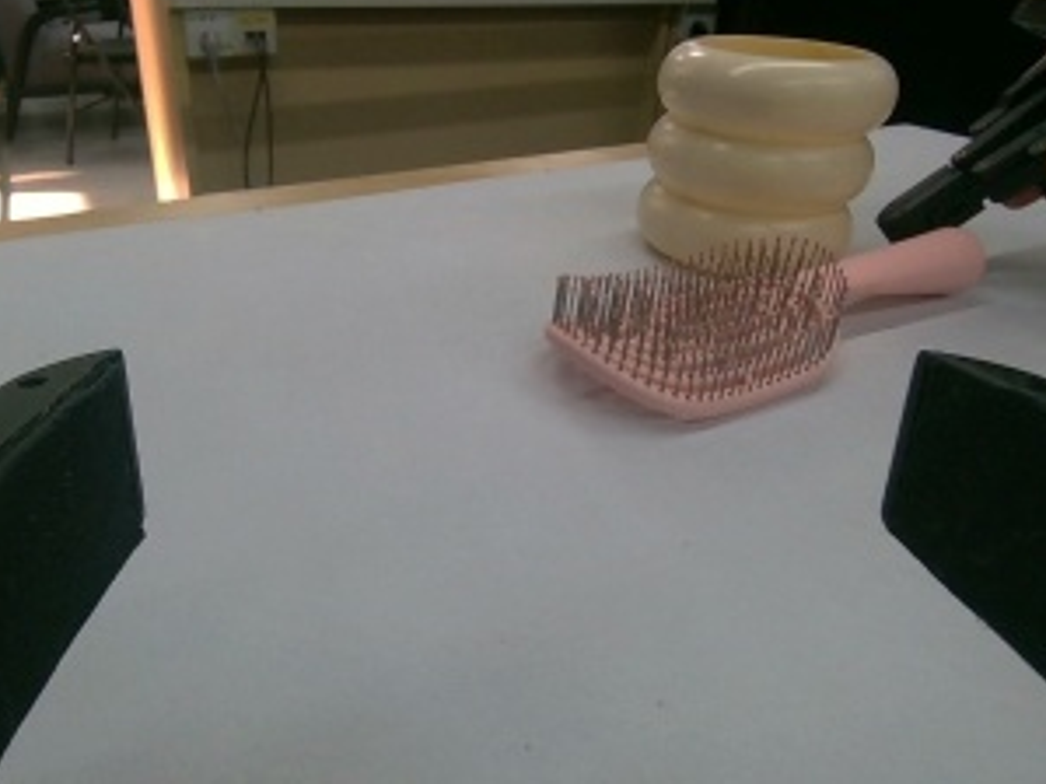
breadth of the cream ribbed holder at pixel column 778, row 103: 101 millimetres
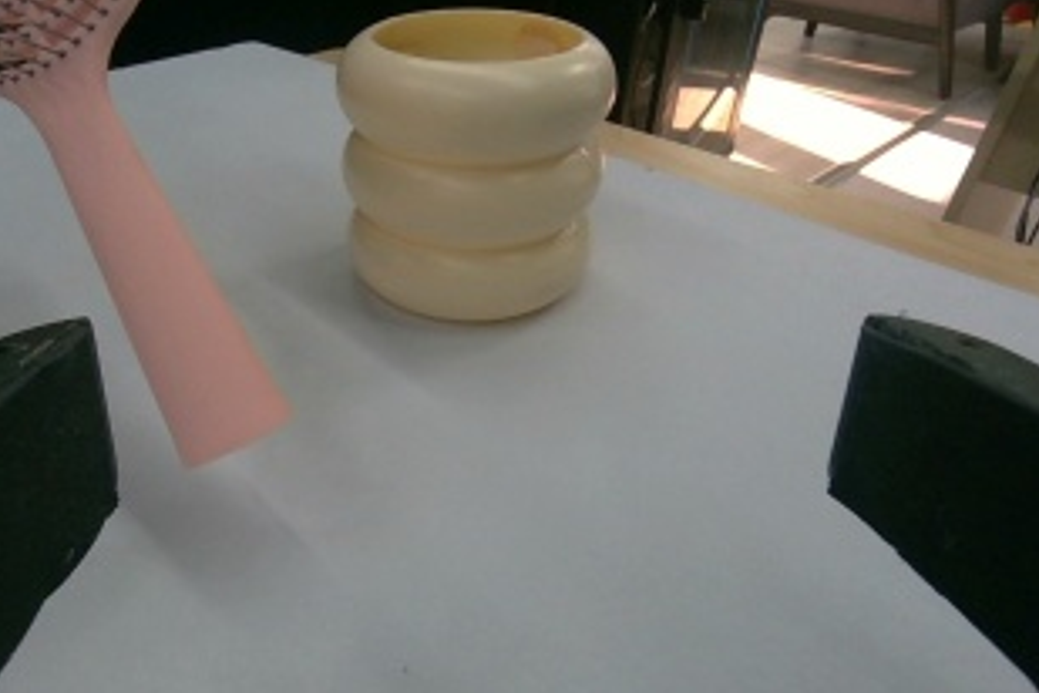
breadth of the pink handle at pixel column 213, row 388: 23 millimetres
